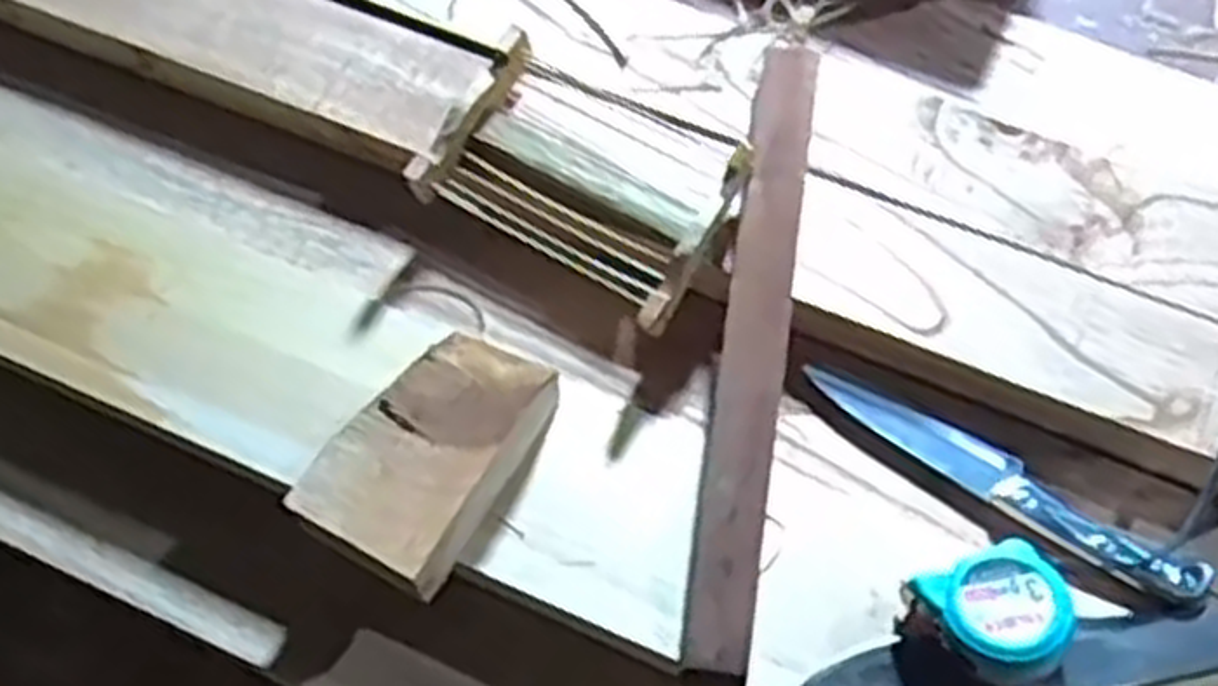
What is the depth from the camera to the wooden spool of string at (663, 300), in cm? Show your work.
Edges: (414, 20), (731, 203)
Actual size across the line of sight ≈ 18.5 cm
Apparent size = √((731 - 414)² + (203 - 20)²) = 366 px
Focal length ≈ 1280 px
Distance from the camera = focal length · actual size / apparent size = 1280 · 18.5 / 366 = 64.7 cm
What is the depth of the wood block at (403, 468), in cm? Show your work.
Edges: (502, 347), (361, 553)
Actual size across the line of sight ≈ 11.6 cm
Apparent size = √((502 - 361)² + (553 - 347)²) = 250 px
Distance from the camera = focal length · actual size / apparent size = 1280 · 11.6 / 250 = 59.4 cm
